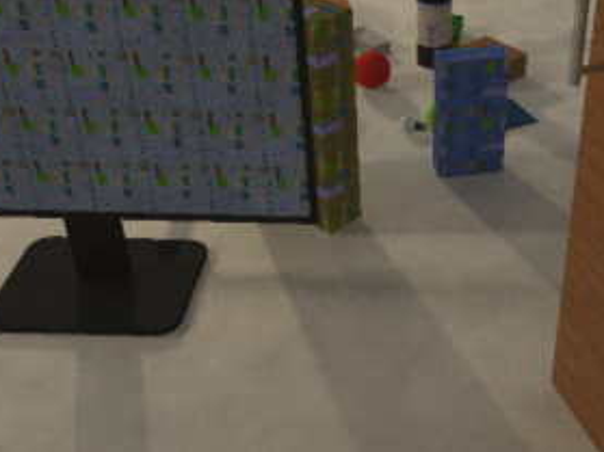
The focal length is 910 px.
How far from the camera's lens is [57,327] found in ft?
3.453

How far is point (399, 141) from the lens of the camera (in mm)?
1351

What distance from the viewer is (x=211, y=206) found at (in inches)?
40.36

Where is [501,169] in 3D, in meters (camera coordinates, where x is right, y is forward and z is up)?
(0.280, 1.261, 0.080)

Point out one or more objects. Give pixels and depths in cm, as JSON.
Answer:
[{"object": "monitor", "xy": [53, 91], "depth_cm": 96.9}, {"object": "bottle", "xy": [434, 1], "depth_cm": 147.3}, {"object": "box", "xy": [470, 111], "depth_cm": 120.3}]

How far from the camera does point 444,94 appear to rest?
3.889ft

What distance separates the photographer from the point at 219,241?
46.39 inches

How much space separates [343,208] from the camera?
3.830ft

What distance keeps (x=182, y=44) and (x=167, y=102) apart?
69 mm

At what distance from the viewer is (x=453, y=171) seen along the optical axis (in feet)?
4.123

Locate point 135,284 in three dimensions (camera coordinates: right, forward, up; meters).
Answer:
(-0.189, 1.104, -0.068)

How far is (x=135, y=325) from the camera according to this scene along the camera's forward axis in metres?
1.044
